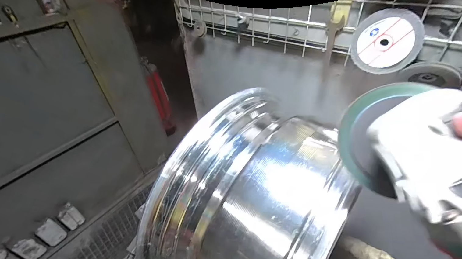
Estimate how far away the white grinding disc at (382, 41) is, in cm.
45.8
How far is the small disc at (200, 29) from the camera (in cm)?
78.1
